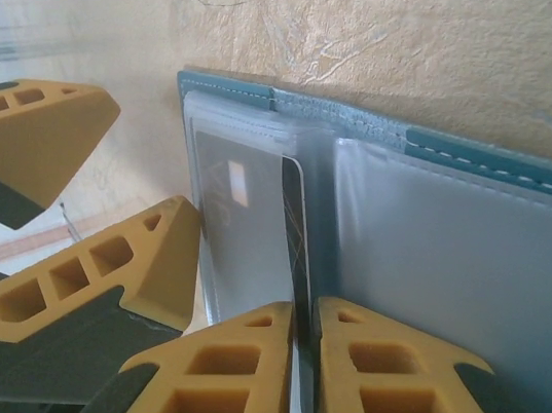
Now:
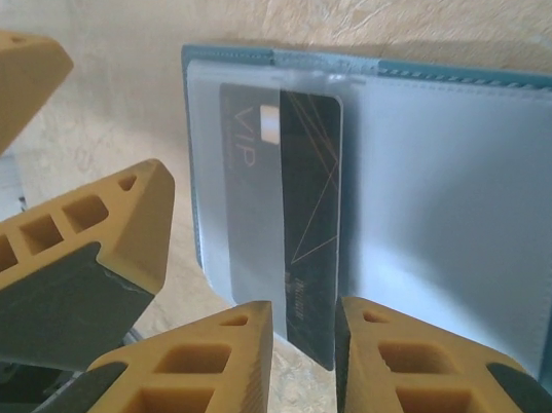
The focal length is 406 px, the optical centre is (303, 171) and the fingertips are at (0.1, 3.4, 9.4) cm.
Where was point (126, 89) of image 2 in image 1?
[125, 116]
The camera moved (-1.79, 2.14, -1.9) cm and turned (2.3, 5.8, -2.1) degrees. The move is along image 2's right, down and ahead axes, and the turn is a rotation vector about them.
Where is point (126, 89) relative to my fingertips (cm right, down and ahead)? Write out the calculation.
Same point in image 1: (125, 116)
Lens distortion: small
Corrected for the turn = (125, 116) rotated by (-2.3, -5.8, 2.1) degrees = (77, 123)
Disparity in x = 77 - 126 = -49 px
Pixels from centre = 77 - 303 = -226 px
Depth = (focal length * move right - pixels from centre * move ahead) / disparity = (406 * (-1.79) - (-226) * (-1.9)) / (-49) = (-726.74 - 429.4) / (-49) = -1156.14 / (-49) = 23.6 cm
Right of the camera = (x - centre x) * depth / focal length = (126 - 303) * 23.6 / 406 = -10.3 cm
Down from the camera = (y - centre y) * depth / focal length = (89 - 171) * 23.6 / 406 = -4.8 cm
From the fingertips = (right, down, depth) - fingertips = (-10.3, -4.8, 23.6) - (0.1, 3.4, 9.4) = (-10.4, -8.2, 14.2) cm
Is that point where the fingertips would close? no
